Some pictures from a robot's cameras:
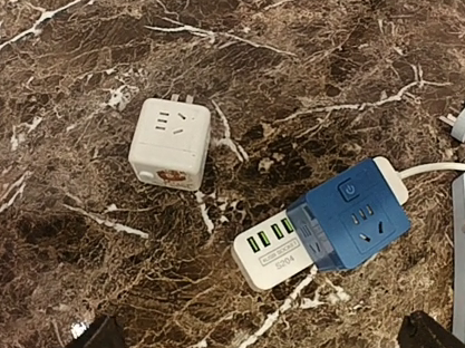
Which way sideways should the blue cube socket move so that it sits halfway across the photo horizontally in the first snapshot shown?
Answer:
left
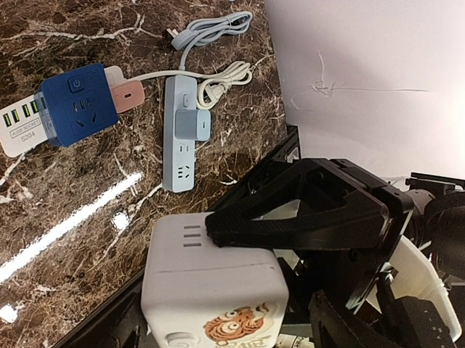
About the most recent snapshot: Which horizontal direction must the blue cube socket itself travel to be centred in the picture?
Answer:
right
